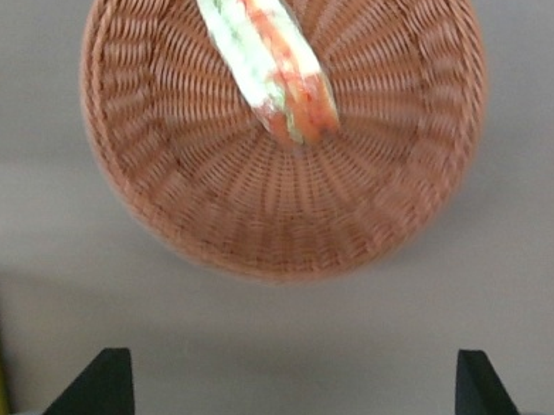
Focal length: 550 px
With the basket at (152, 196) as the reference, the sandwich at (268, 48) lies to the right in the picture.
The vertical direction in the image that takes the gripper toward the sandwich at (268, 48) is up.
the on-screen vertical direction for getting the sandwich at (268, 48) to the basket at (152, 196) is down
